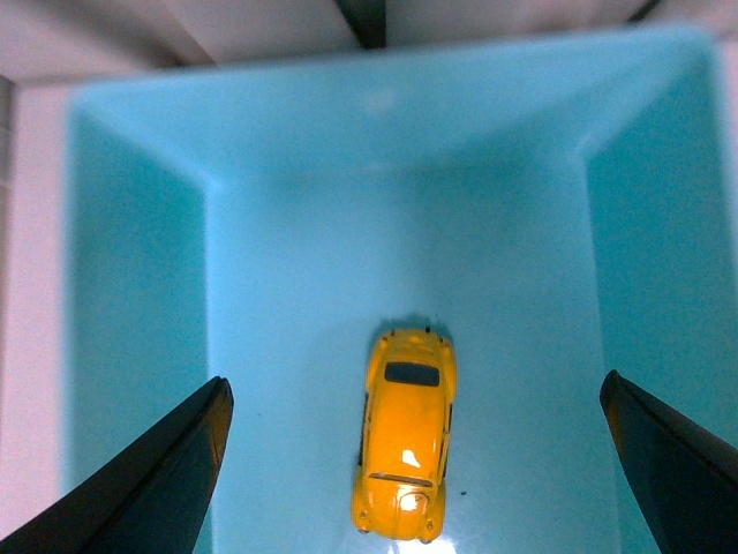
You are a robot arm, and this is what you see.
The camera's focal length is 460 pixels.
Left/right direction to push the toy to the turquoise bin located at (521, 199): right.
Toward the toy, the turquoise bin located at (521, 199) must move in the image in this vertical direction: down.
